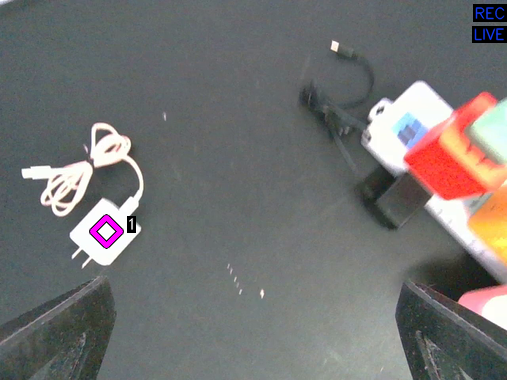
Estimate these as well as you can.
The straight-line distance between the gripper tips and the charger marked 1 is 222 mm.
